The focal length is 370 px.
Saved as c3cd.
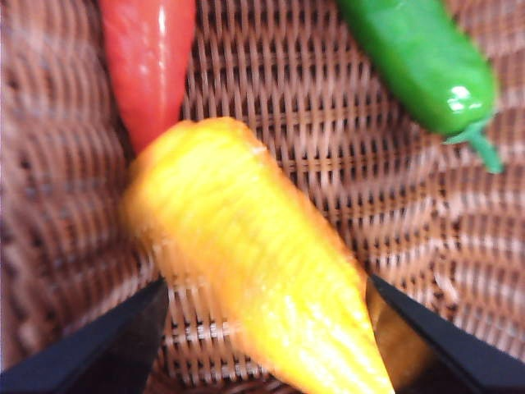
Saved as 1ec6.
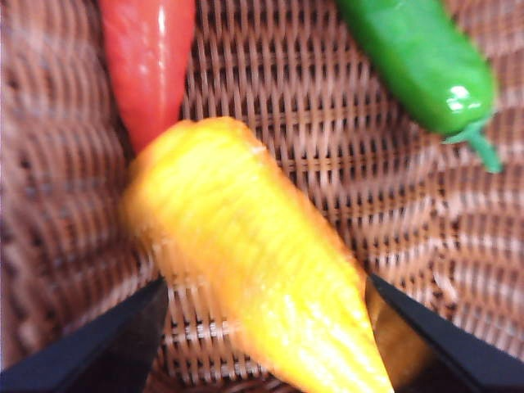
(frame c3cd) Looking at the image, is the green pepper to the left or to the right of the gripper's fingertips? right
